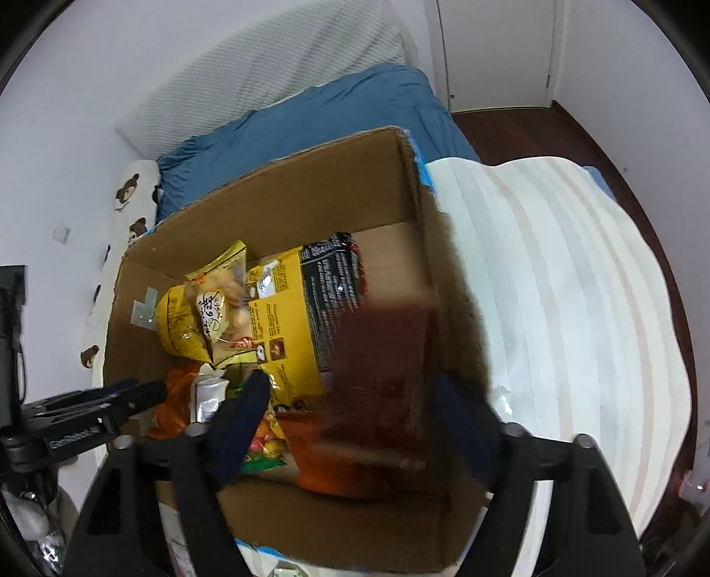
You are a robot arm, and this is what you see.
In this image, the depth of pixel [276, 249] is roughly 0.274 m.
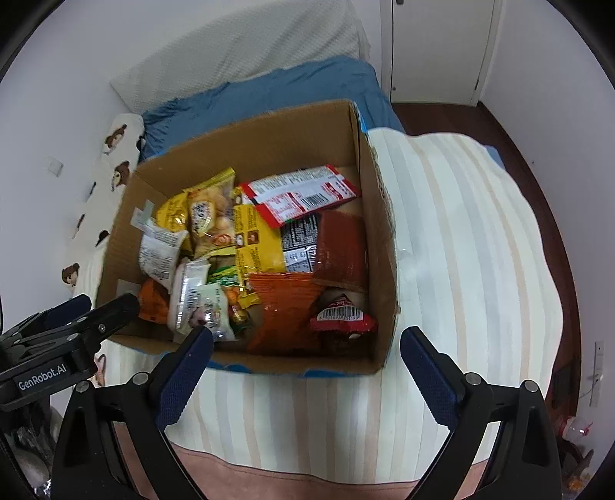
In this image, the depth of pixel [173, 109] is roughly 1.089 m.
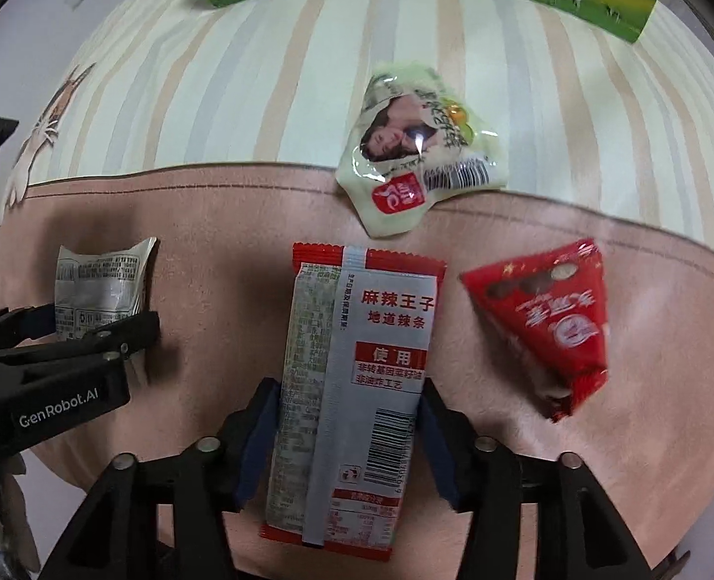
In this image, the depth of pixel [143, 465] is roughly 0.059 m.
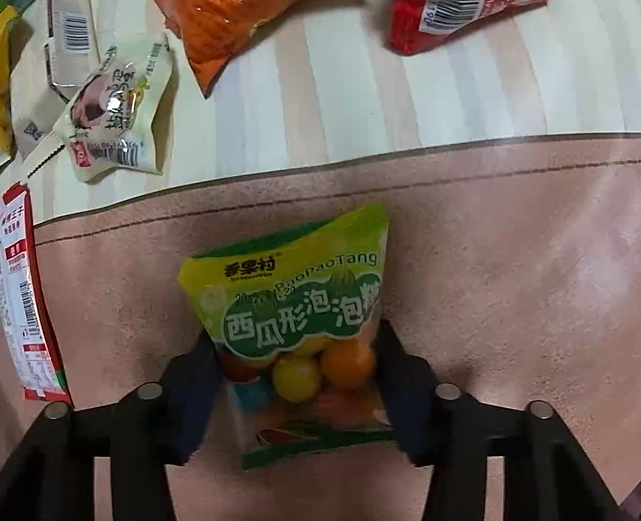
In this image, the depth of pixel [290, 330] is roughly 0.094 m.
